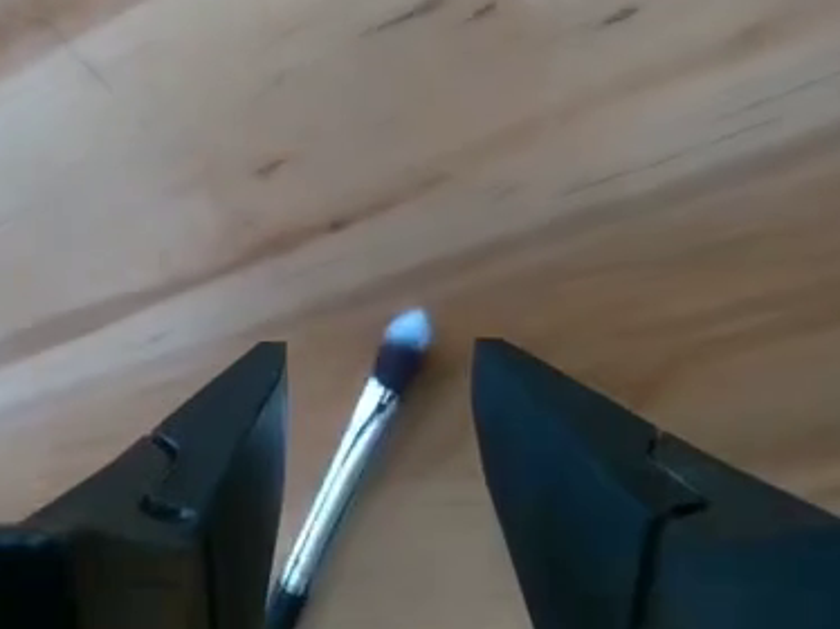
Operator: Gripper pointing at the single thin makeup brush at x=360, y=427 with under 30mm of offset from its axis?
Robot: yes
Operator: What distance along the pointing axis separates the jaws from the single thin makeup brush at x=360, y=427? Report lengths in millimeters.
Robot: 7
